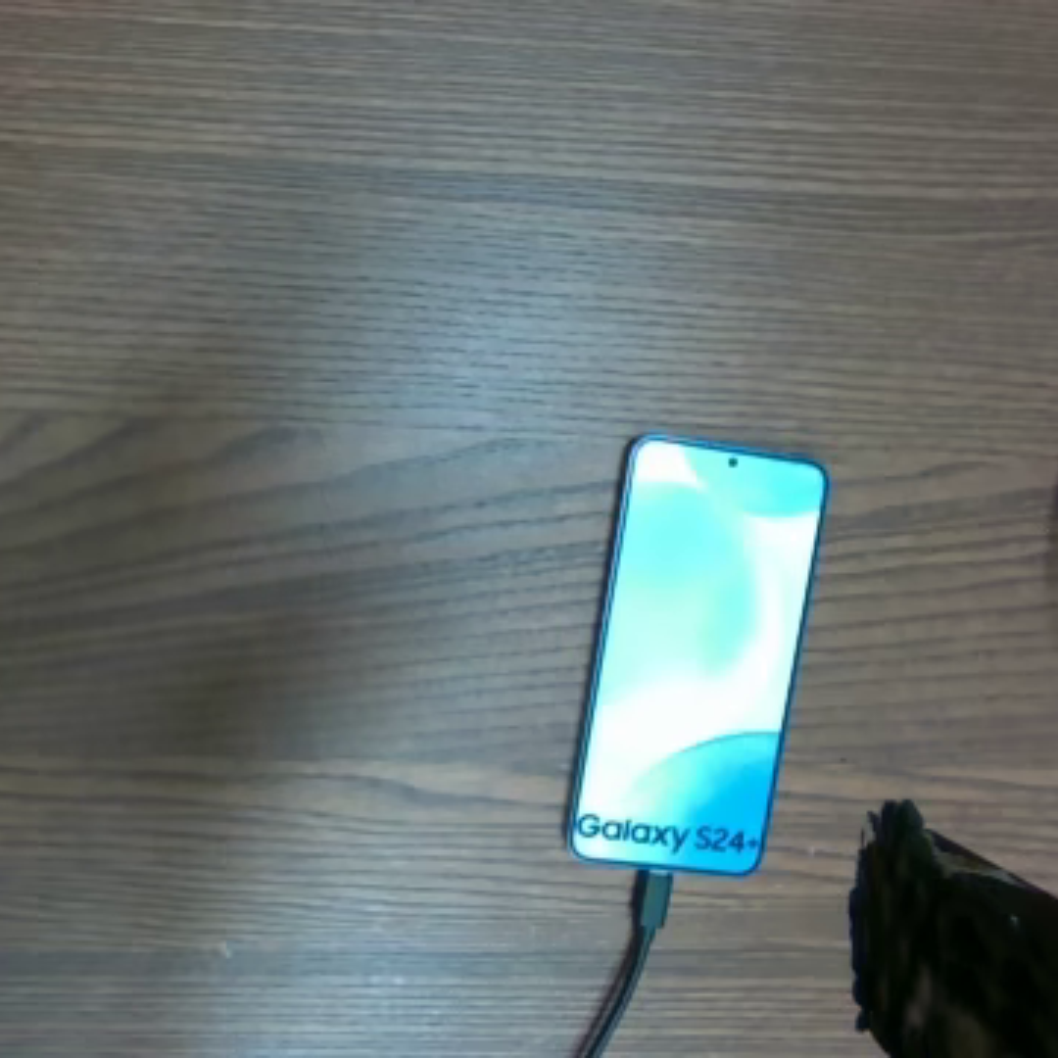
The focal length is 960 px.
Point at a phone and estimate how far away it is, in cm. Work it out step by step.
Location: (724, 504)
Opposite edges: (662, 867), (732, 446)
Span in pixels = sqrt((732 - 662)**2 + (867 - 446)**2) = 427 px
True span ~ 15.7 cm
Distance from the camera = focal length * true span / span in pixels = 960 * 15.7 / 427 = 35.3 cm
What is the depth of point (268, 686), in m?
0.342
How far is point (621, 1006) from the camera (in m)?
0.363
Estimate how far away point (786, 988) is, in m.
0.373
